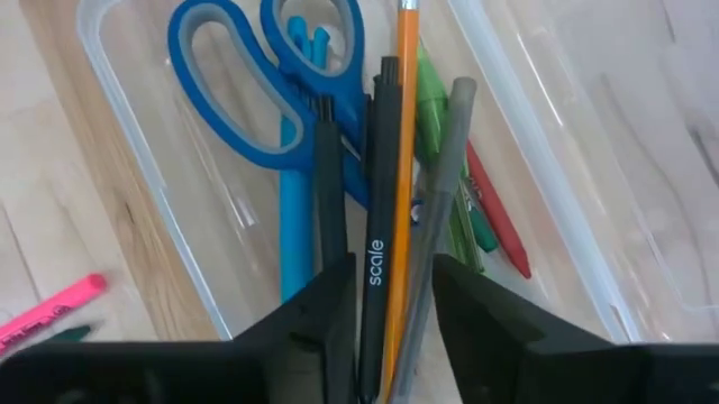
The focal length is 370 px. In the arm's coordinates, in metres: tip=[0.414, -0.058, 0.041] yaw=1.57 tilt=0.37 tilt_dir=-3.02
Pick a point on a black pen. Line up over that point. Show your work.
Black pen: at (383, 141)
Spot straight below the gripper: (393, 255)
Offset right in the picture ≈ -0.003 m
Offset up in the picture ≈ 0.041 m
Picture right, in the arm's axes = (cos(yaw), sin(yaw)) = (cos(1.57), sin(1.57)) = (0.001, 1.000)
Picture up, in the arm's axes = (-sin(yaw), cos(yaw)) = (-1.000, 0.001)
Move = offset right · picture right + offset up · picture up = -0.003 · (0.001, 1.000) + 0.041 · (-1.000, 0.001) = (-0.041, -0.003) m
Target = tip + move = (0.414, -0.058) + (-0.041, -0.003) = (0.373, -0.061) m
Length of the move = √((-0.041)² + (-0.003)²) = 0.041 m
Lined up to begin with (within 0.02 m)? 0.041 ≥ 0.02, so no
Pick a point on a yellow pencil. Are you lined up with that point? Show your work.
Yellow pencil: at (408, 18)
Spot straight below the gripper: (393, 255)
Offset right in the picture ≈ 0.006 m
Offset up in the picture ≈ 0.086 m
Picture right, in the arm's axes = (cos(yaw), sin(yaw)) = (cos(1.57), sin(1.57)) = (0.001, 1.000)
Picture up, in the arm's axes = (-sin(yaw), cos(yaw)) = (-1.000, 0.001)
Move = offset right · picture right + offset up · picture up = 0.006 · (0.001, 1.000) + 0.086 · (-1.000, 0.001) = (-0.086, 0.006) m
Target = tip + move = (0.414, -0.058) + (-0.086, 0.006) = (0.328, -0.052) m
Length of the move = √((-0.086)² + 0.006²) = 0.086 m
Lined up (within 0.02 m)? 0.086 ≥ 0.02, so no
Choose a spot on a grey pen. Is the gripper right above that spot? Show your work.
Grey pen: at (443, 185)
Spot straight below the gripper: (393, 255)
Offset right in the picture ≈ 0.019 m
Offset up in the picture ≈ 0.026 m
Picture right, in the arm's axes = (cos(yaw), sin(yaw)) = (cos(1.57), sin(1.57)) = (0.001, 1.000)
Picture up, in the arm's axes = (-sin(yaw), cos(yaw)) = (-1.000, 0.001)
Move = offset right · picture right + offset up · picture up = 0.019 · (0.001, 1.000) + 0.026 · (-1.000, 0.001) = (-0.026, 0.019) m
Target = tip + move = (0.414, -0.058) + (-0.026, 0.019) = (0.388, -0.039) m
Length of the move = √((-0.026)² + 0.019²) = 0.032 m
Lined up (within 0.02 m)? 0.032 ≥ 0.02, so no
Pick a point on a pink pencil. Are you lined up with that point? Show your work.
Pink pencil: at (41, 315)
Spot straight below the gripper: (393, 255)
Offset right in the picture ≈ -0.154 m
Offset up in the picture ≈ -0.030 m
Picture right, in the arm's axes = (cos(yaw), sin(yaw)) = (cos(1.57), sin(1.57)) = (0.001, 1.000)
Picture up, in the arm's axes = (-sin(yaw), cos(yaw)) = (-1.000, 0.001)
Move = offset right · picture right + offset up · picture up = -0.154 · (0.001, 1.000) + (-0.030) · (-1.000, 0.001) = (0.030, -0.154) m
Target = tip + move = (0.414, -0.058) + (0.030, -0.154) = (0.444, -0.212) m
Length of the move = √(0.030² + (-0.154)²) = 0.157 m
Lined up (within 0.02 m)? 0.157 ≥ 0.02, so no
